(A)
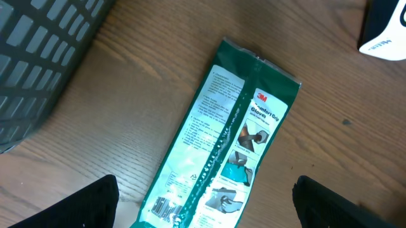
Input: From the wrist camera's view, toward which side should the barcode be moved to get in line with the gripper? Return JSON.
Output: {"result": "right"}
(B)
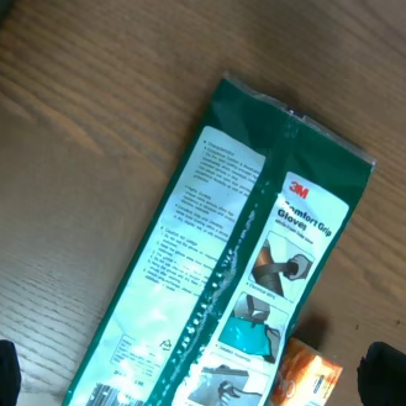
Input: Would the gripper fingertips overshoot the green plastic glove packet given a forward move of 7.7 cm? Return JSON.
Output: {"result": false}
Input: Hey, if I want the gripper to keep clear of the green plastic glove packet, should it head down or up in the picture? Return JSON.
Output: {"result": "up"}
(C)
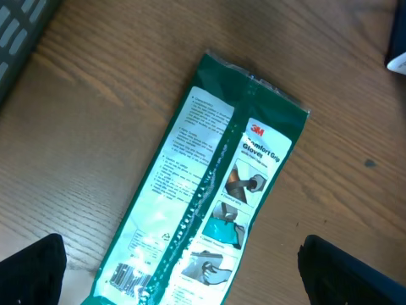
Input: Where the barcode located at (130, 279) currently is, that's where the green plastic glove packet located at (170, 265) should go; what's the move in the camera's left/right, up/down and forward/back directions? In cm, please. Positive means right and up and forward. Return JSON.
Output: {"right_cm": -4.1, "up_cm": -1.5, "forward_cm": -0.1}
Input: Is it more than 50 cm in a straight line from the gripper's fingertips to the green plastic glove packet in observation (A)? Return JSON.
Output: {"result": false}
